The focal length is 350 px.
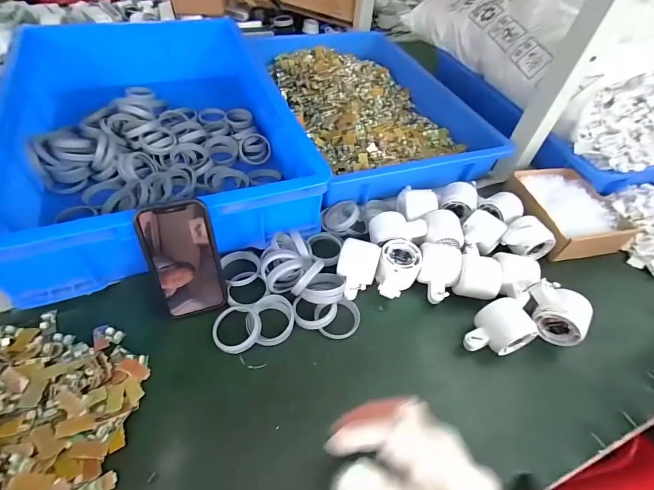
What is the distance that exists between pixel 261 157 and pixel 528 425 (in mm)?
599

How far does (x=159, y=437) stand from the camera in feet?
1.170

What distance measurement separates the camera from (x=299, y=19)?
1203 mm

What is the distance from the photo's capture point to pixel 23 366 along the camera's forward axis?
380 millimetres

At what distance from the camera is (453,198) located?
57.0 cm

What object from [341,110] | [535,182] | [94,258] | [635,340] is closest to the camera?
[94,258]

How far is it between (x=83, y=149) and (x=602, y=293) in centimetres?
89.6

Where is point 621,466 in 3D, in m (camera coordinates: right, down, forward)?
(0.654, 0.491, 0.770)

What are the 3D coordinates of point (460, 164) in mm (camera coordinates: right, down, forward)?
(241, -146, 627)

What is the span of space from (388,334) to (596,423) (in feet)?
0.864

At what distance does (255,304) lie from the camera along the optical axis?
0.452 meters

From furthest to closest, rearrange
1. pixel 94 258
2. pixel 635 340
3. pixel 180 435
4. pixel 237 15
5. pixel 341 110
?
pixel 237 15 → pixel 341 110 → pixel 635 340 → pixel 94 258 → pixel 180 435

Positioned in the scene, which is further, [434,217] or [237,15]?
[237,15]

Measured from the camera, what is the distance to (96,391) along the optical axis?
0.373 metres

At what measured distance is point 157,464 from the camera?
339 mm

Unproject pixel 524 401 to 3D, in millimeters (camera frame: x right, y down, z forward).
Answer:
(254, 201, 445)

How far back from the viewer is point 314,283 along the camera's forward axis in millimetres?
467

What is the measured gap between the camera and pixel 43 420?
34.5 cm

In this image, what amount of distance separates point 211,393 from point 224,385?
1.6cm

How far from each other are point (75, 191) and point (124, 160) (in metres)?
0.105

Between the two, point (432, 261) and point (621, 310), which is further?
point (621, 310)

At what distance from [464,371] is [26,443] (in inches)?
19.26
